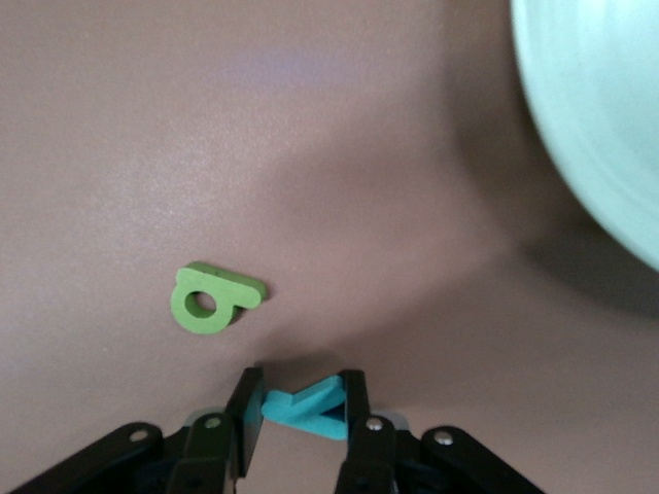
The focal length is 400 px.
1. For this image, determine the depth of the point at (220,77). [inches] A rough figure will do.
Close to 5 inches.
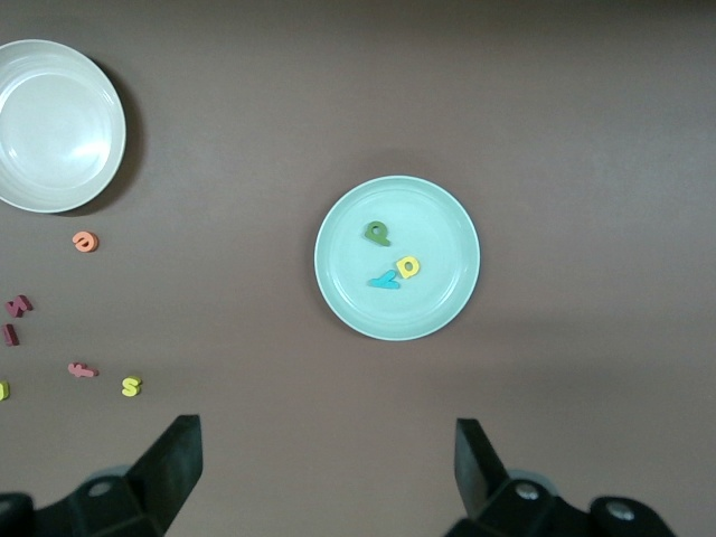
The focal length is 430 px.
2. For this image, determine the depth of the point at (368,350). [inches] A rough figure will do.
Close to 22 inches.
